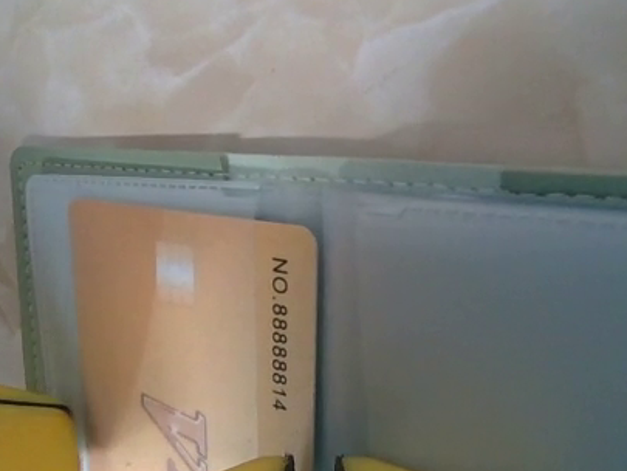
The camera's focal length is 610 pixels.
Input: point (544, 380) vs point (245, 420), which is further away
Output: Point (245, 420).
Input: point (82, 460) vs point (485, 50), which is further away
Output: Point (82, 460).
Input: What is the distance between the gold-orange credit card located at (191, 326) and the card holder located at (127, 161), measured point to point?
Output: Roughly 3.3 cm.
